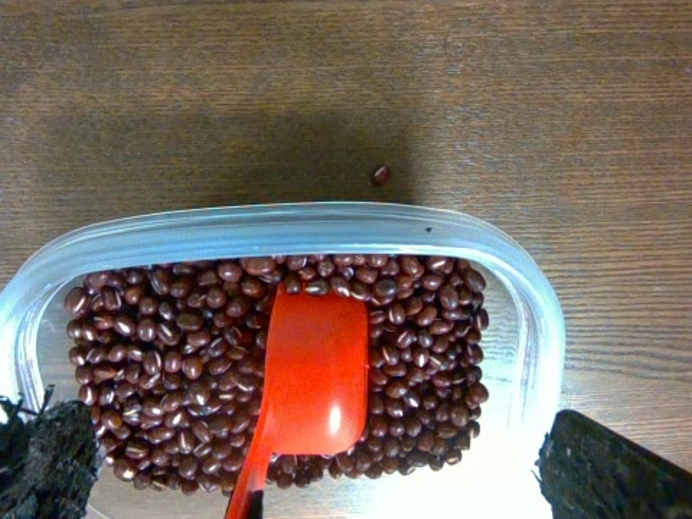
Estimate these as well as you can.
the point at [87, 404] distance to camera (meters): 0.148
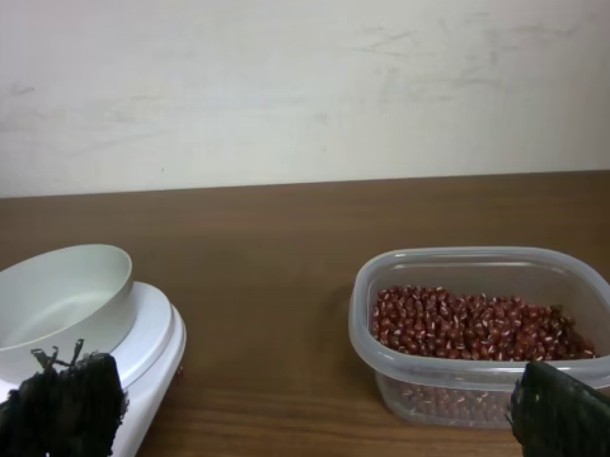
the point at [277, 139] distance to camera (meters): 0.618
